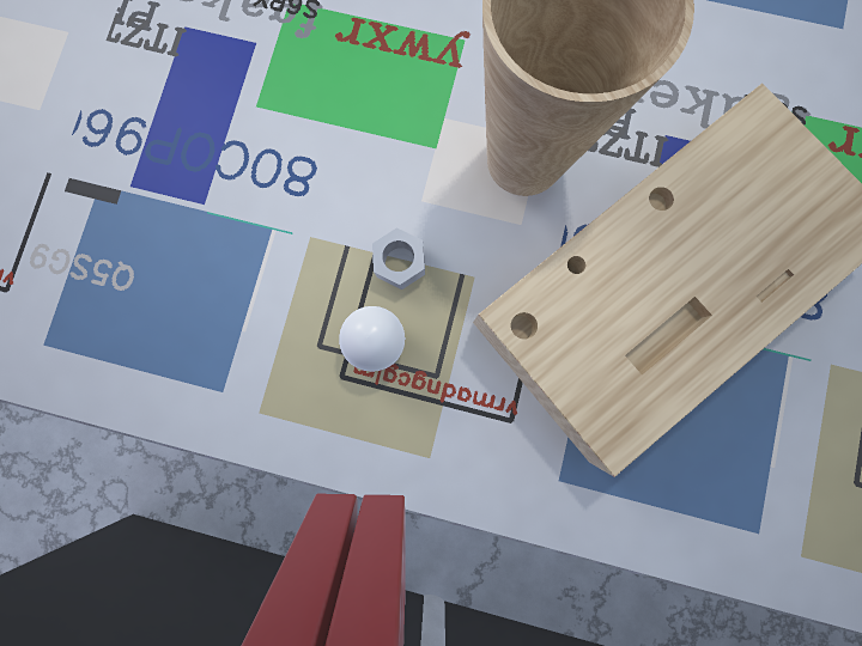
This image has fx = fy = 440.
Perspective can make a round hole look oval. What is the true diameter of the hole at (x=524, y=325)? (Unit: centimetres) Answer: 1.5
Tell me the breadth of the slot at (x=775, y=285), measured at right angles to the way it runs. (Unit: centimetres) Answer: 0.5
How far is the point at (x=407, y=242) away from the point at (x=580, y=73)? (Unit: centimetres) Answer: 13.6
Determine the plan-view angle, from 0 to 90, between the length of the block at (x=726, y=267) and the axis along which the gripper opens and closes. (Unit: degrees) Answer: 40
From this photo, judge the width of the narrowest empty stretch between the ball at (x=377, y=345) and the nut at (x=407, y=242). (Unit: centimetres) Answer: 1.8
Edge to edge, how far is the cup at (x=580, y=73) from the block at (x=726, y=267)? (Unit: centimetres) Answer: 3.3
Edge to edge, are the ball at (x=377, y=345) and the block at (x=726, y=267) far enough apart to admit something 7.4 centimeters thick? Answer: nope
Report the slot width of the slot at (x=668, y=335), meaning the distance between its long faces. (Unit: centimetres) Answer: 1.4
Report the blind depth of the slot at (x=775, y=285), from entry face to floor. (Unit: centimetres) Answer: 0.3
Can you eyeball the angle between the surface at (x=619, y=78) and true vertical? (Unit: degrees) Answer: 7
